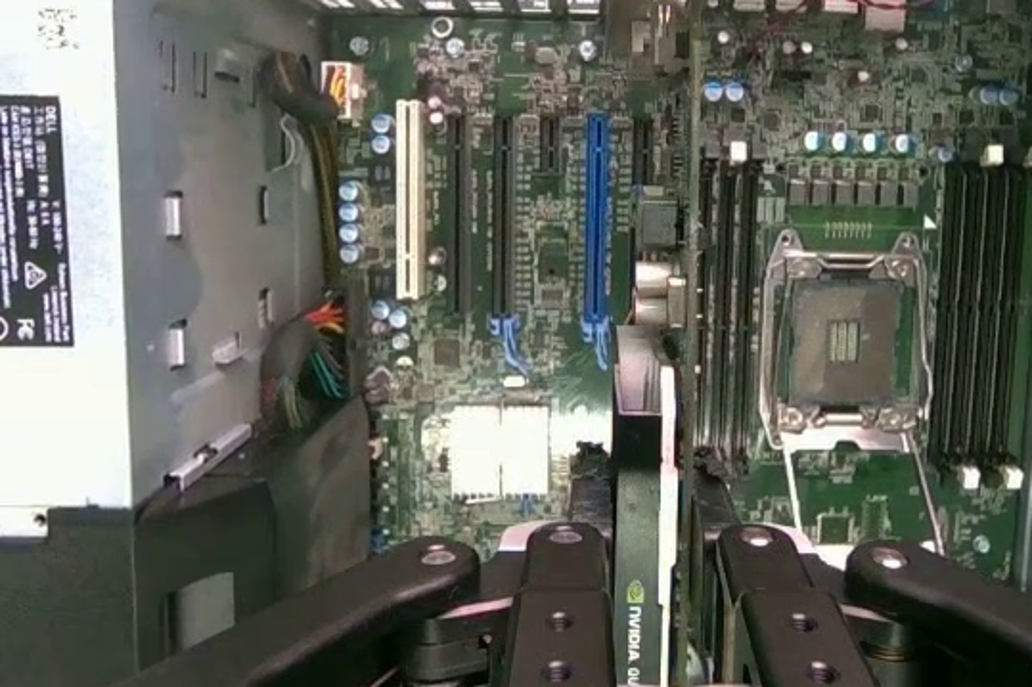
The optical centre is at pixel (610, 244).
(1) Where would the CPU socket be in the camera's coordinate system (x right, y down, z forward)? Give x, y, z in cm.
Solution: (10.8, 5.7, 34.8)
